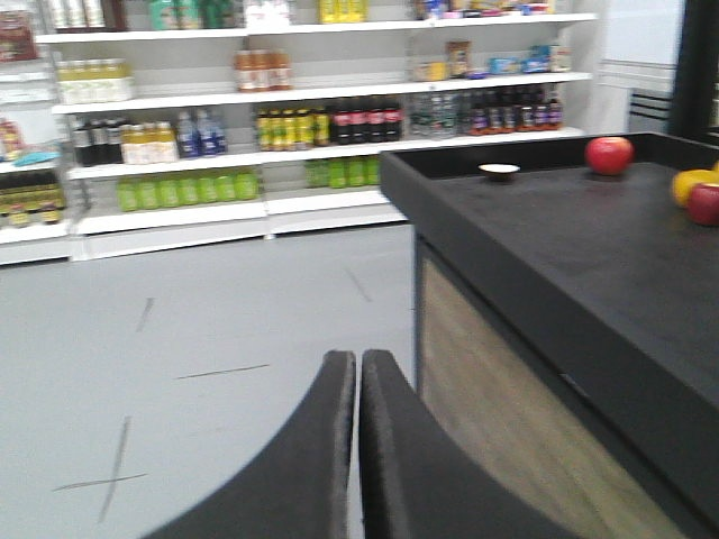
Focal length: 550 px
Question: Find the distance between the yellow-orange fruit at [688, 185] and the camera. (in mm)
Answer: Somewhere near 1052 mm.

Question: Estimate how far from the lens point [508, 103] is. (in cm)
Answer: Somewhere near 323.0 cm.

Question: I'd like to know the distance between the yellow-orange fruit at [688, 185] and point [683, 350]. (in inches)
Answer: Close to 21.6 in.

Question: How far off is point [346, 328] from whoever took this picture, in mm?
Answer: The camera is 2090 mm from point [346, 328].

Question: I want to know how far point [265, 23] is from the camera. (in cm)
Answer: Somewhere near 274.5 cm.

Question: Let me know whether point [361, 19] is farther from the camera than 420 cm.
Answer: no

